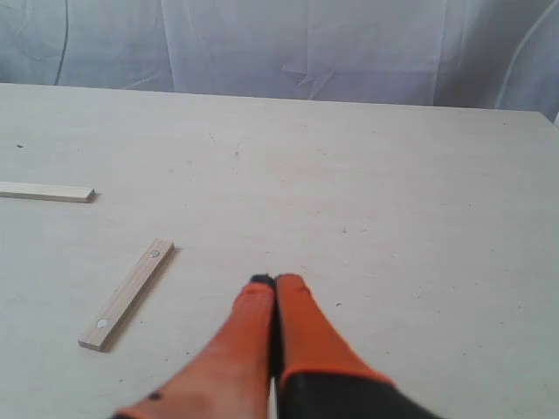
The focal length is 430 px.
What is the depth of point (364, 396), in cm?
6.4
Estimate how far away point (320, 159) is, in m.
0.53
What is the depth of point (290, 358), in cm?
7.7
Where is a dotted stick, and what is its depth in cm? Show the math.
Location: (127, 294)
Edge pixels: (88, 348), (164, 241)
Apparent size = sqrt((164 - 88)^2 + (348 - 241)^2) = 131 px
Real size ≈ 11.3 cm
Depth = focal length * real size / apparent size = 430 * 11.3 / 131 = 37.1 cm
